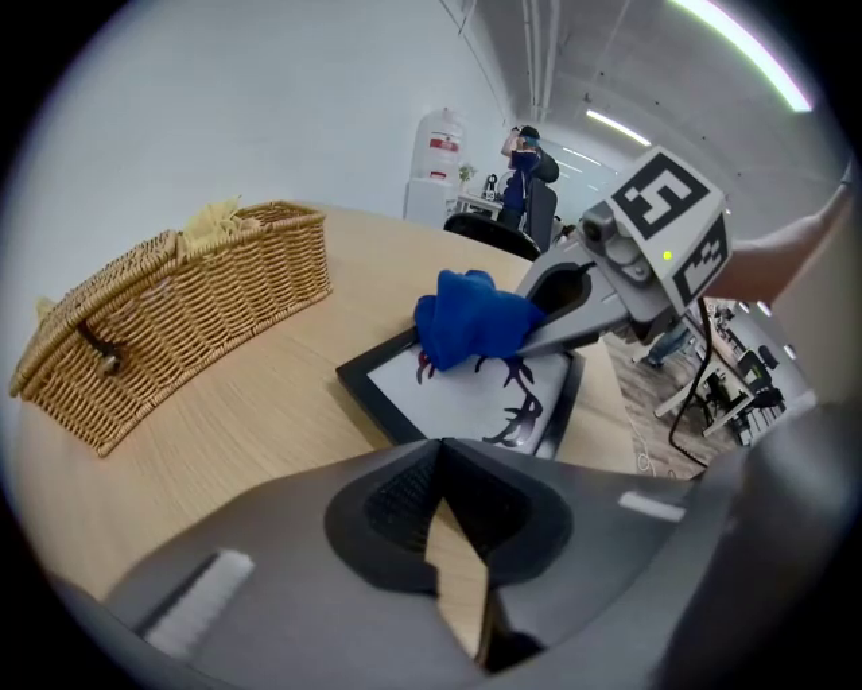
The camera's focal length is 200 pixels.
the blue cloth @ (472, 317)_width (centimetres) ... 8
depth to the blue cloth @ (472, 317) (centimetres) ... 14
